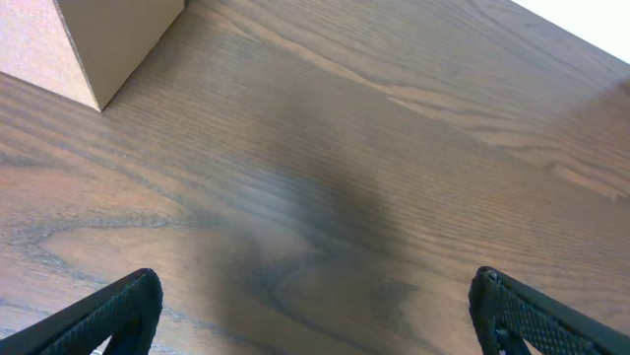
### how far do the fingers have to go forward to get to the tan box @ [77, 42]
In millimetres, please.
Approximately 121mm.

### Which way should I jog the tool to line it up with the tan box, left or right?
Should be left.

